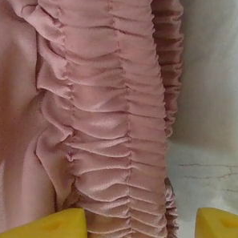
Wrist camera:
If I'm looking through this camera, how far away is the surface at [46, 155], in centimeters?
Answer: approx. 9.5 cm
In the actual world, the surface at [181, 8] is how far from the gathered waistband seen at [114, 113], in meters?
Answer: approx. 0.033 m
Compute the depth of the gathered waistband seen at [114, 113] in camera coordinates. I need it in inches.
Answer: approx. 3.3 in
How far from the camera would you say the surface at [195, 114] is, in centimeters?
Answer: approx. 9.6 cm
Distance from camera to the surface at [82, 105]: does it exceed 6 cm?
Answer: yes
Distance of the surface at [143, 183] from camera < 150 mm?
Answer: yes
